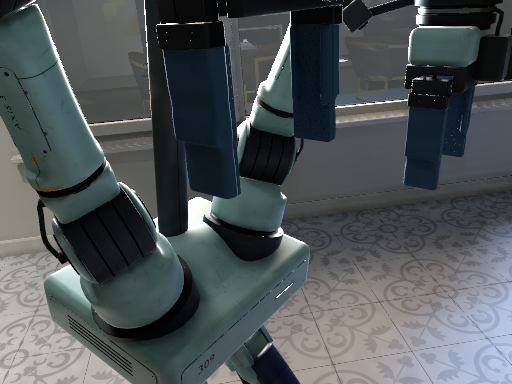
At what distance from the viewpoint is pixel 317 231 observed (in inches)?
101.95

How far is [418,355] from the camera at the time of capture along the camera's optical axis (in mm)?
1676

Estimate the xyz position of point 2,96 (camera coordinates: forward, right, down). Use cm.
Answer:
(42.5, -23.8, -9.0)

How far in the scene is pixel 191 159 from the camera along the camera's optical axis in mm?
231

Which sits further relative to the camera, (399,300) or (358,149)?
(358,149)

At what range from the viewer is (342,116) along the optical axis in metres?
2.64

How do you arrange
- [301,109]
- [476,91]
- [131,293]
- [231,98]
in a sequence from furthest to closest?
1. [476,91]
2. [131,293]
3. [301,109]
4. [231,98]

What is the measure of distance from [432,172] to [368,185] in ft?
7.95

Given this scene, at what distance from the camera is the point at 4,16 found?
0.39 meters

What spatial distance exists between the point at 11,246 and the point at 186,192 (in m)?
2.22

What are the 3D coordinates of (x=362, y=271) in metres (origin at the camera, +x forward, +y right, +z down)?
(2.195, 0.516, 0.385)

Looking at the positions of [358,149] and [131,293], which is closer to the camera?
[131,293]

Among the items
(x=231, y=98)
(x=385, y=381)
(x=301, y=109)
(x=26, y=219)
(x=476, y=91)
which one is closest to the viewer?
(x=231, y=98)

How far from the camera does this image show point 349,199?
275.7 cm

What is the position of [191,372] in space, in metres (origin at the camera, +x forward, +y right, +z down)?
(0.636, -0.091, 0.253)

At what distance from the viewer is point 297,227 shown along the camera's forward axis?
2650 millimetres

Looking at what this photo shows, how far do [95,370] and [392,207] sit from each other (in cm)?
190.4

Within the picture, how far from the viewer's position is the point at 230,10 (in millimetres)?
197

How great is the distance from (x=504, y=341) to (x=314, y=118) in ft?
5.84

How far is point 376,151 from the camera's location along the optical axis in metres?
2.67

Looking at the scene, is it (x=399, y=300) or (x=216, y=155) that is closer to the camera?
(x=216, y=155)

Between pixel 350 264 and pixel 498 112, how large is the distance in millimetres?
1354

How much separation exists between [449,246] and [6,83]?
7.632 ft
